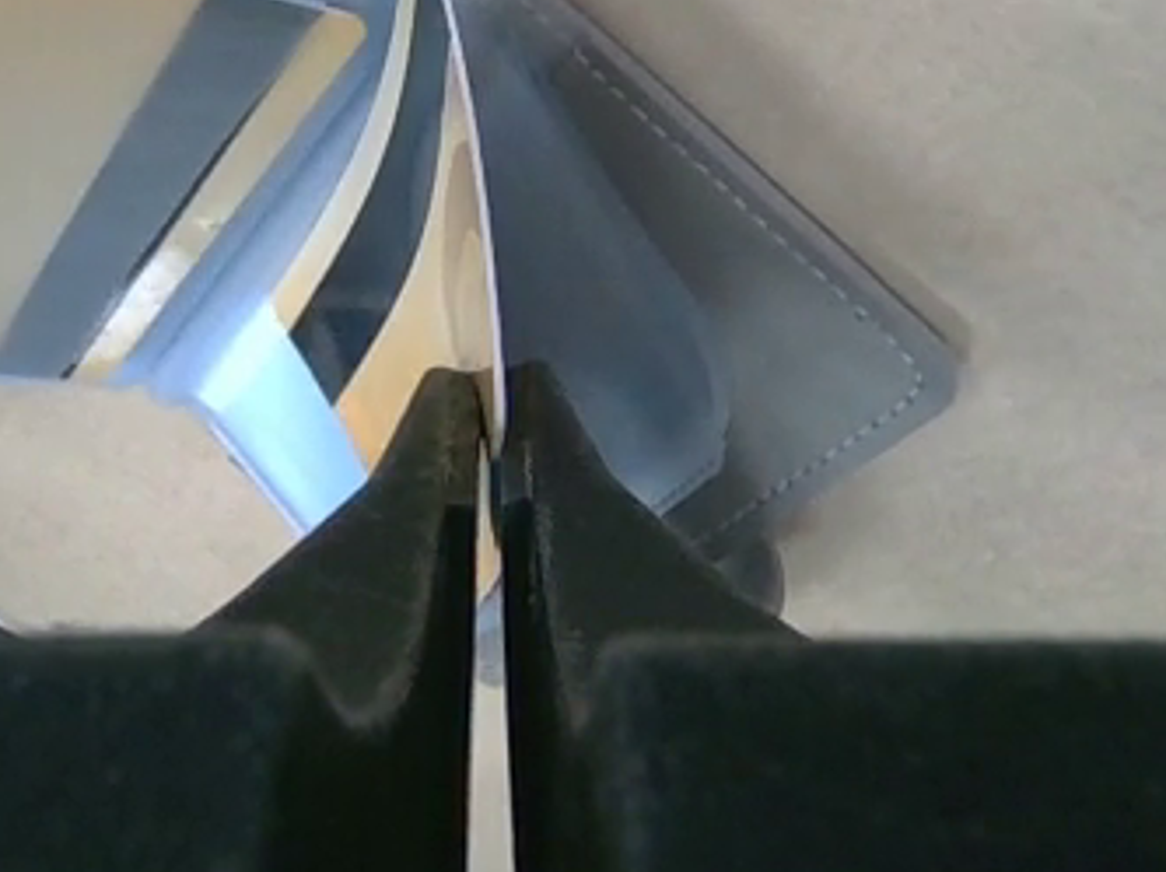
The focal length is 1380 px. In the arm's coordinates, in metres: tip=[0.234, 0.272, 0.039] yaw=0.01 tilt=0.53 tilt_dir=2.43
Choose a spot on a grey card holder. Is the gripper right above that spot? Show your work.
Grey card holder: pixel (796, 362)
Going straight down, the gripper lands at: (580, 267)
Gap right in the image ≈ 0.027 m
Gap up in the image ≈ -0.008 m
Image right, in the arm's axes = (cos(yaw), sin(yaw)) = (cos(0.01), sin(0.01)) = (1.000, 0.010)
Image up, in the arm's axes = (-sin(yaw), cos(yaw)) = (-0.010, 1.000)
Move = gap right * image right + gap up * image up = 0.027 * (1.000, 0.010) + (-0.008) * (-0.010, 1.000) = (0.027, -0.008) m
Target = tip + move = (0.234, 0.272) + (0.027, -0.008) = (0.261, 0.264) m
Distance to move = sqrt(0.027^2 + (-0.008)^2) = 0.028 m
Lined up (within 0.02 m)? 0.028 >= 0.02, so no
